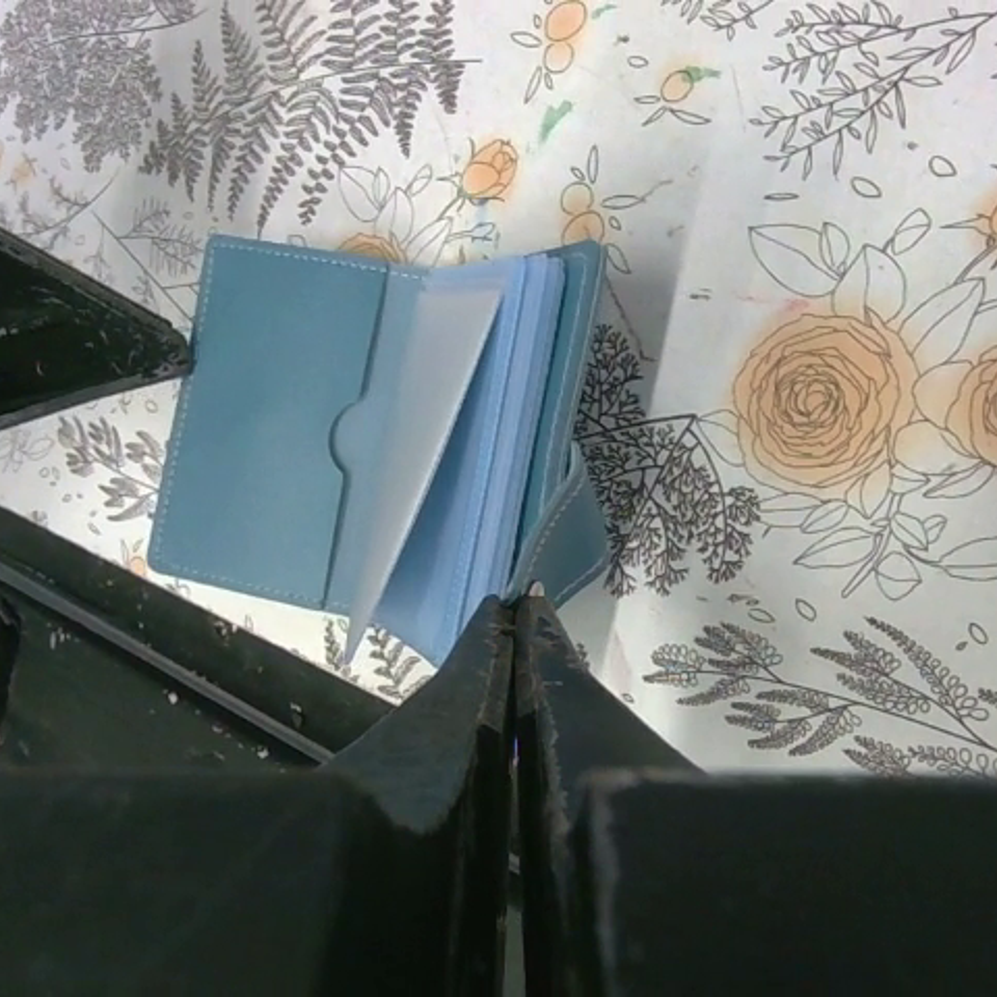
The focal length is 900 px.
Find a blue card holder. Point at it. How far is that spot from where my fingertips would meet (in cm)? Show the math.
Where the fingertips would meet: pixel (516, 619), depth ~ 14.9 cm
Blue card holder: pixel (349, 343), depth ~ 25.6 cm
Forward = object depth - fingertip depth = 25.6 - 14.9 = 10.7 cm
Right of the fingertips ~ -4.8 cm
Down from the fingertips ~ -6.5 cm
Distance = sqrt(forward**2 + right**2 + down**2) = sqrt(10.7**2 + (-4.8)**2 + (-6.5)**2) = 13.4 cm
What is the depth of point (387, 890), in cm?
4.0
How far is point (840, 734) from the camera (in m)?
0.192
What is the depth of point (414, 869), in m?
0.045
